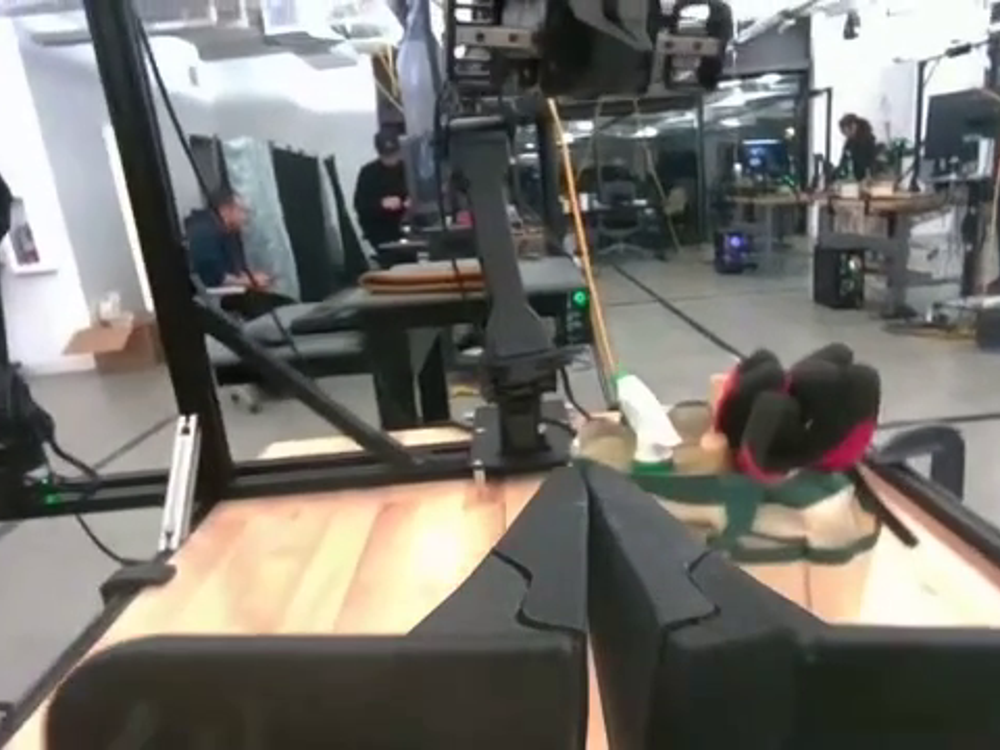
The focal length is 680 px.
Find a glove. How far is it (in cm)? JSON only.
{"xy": [794, 415], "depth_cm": 37.8}
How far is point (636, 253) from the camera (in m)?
6.166
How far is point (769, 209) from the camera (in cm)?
630.9
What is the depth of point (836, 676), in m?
0.037
